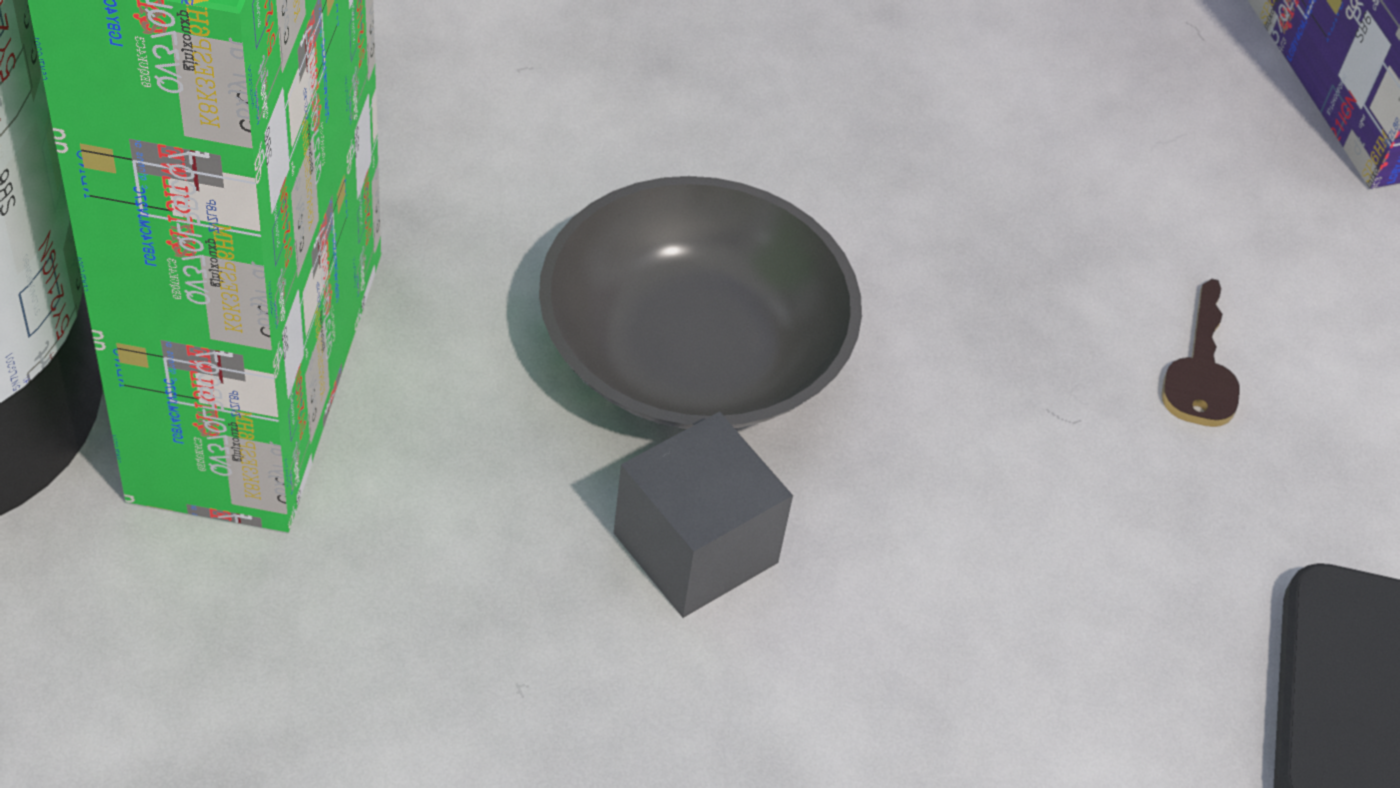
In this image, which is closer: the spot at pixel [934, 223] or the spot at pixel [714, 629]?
spot at pixel [714, 629]
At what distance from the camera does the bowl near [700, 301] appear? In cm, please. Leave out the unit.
59.2
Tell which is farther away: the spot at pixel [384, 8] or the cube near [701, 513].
spot at pixel [384, 8]
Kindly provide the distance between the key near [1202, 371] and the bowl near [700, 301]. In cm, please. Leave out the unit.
13.5
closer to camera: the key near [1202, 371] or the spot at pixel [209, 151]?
spot at pixel [209, 151]
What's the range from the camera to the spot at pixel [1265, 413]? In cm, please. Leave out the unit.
59.2
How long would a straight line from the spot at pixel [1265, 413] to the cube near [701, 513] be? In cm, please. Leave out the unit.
16.7
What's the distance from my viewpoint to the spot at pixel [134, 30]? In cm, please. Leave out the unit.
41.4
